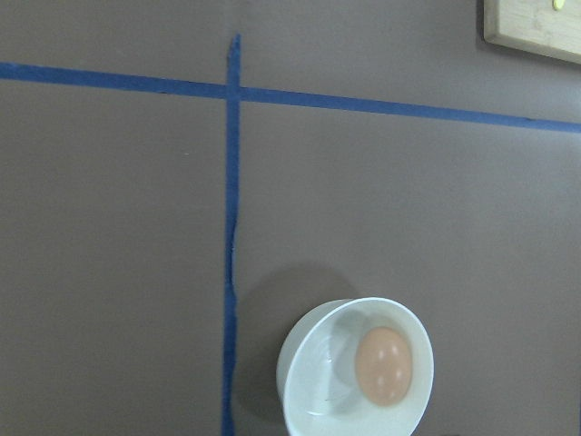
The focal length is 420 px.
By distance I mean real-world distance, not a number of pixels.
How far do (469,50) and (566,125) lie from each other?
0.475 ft

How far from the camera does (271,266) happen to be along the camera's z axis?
12.29 inches

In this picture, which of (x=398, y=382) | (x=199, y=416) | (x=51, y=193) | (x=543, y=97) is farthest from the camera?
(x=543, y=97)

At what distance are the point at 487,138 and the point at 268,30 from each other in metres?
0.224

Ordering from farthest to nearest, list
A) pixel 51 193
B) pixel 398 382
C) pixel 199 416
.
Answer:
pixel 398 382
pixel 199 416
pixel 51 193

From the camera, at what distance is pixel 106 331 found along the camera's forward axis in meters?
0.269

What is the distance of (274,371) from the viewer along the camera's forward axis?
315 mm

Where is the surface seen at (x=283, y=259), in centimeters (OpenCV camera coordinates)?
(-0.5, 2.9, 31.6)

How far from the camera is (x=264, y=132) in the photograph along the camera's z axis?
0.305 metres

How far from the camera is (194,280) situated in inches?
11.41

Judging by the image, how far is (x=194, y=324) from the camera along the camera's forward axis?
0.955ft

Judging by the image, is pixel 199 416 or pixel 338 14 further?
pixel 338 14

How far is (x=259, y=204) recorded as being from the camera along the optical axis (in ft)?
1.005

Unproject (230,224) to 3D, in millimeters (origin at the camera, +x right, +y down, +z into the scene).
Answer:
(-43, 3, 298)

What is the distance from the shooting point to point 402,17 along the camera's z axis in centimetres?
34.7

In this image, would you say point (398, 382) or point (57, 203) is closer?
point (57, 203)

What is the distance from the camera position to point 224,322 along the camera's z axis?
30.0cm

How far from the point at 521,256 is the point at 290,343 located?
26.2cm

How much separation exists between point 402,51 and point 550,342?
0.333 metres

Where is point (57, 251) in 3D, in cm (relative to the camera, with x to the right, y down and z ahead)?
(-14.1, 1.9, 25.6)

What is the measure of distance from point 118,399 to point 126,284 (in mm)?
75

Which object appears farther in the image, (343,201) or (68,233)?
(343,201)

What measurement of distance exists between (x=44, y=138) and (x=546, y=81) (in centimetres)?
44.3
